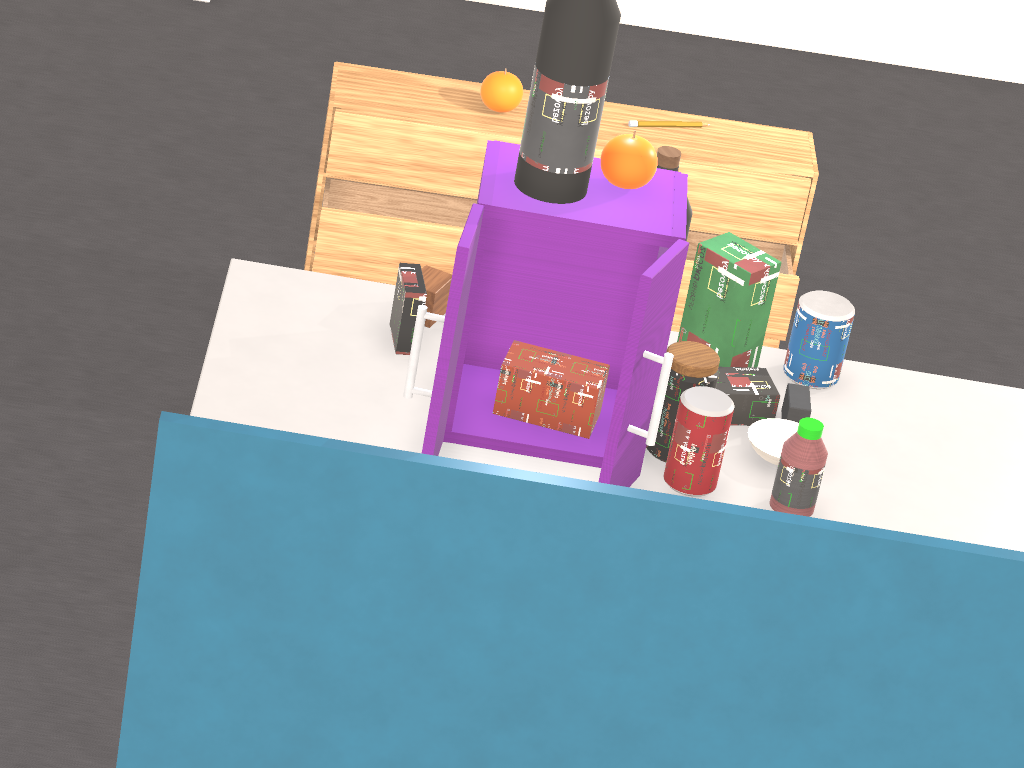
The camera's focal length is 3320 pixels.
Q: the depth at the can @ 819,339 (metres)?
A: It's roughly 4.27 metres from the lens.
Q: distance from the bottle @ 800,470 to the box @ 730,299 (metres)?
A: It's about 0.30 metres.
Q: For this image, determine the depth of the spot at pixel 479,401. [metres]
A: It's roughly 4.12 metres from the lens.
